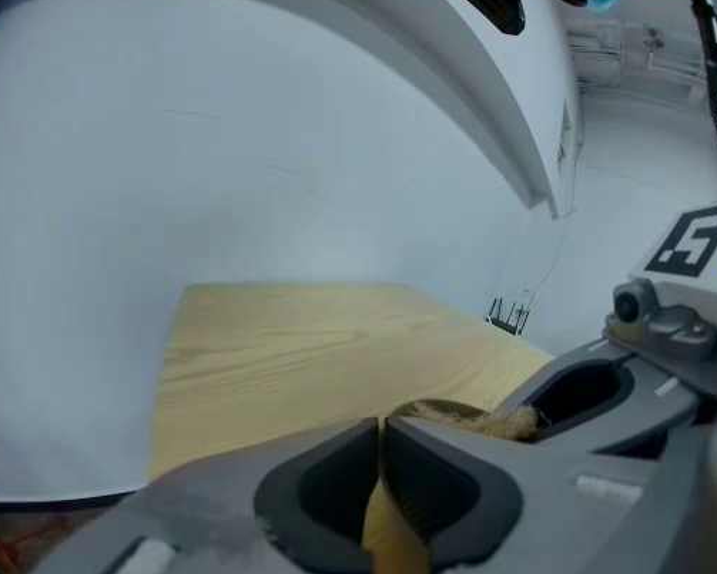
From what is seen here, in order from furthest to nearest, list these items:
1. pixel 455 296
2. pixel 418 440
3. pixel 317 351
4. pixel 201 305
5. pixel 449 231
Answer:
pixel 455 296, pixel 449 231, pixel 201 305, pixel 317 351, pixel 418 440

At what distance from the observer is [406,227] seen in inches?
23.89

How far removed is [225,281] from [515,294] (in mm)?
1898

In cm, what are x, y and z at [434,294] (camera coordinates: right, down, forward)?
(29.8, 2.6, 81.8)

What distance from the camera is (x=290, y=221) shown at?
425 millimetres

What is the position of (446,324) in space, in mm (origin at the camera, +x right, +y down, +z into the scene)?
(182, 75, 416)

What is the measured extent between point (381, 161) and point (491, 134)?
1.842ft

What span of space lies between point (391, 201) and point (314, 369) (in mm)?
468

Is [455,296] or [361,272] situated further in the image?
[455,296]

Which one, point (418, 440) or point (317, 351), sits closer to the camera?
point (418, 440)

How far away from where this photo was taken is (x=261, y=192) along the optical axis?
14.76 inches

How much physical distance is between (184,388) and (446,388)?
27.4 cm

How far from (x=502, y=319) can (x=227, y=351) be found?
73.63 inches

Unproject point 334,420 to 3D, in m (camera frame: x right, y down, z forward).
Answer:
(-0.022, 0.115, 0.165)

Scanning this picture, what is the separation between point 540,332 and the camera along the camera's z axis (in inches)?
58.82

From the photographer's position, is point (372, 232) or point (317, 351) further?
point (372, 232)

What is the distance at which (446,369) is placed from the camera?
26.0 cm

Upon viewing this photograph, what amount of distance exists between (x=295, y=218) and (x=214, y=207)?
0.155m

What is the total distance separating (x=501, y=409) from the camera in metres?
0.102

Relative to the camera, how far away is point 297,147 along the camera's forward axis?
37.6 cm

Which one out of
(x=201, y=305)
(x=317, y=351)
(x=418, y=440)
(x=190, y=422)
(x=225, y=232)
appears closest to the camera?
(x=418, y=440)

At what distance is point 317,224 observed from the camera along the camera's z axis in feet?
1.511

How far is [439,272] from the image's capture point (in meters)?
0.785
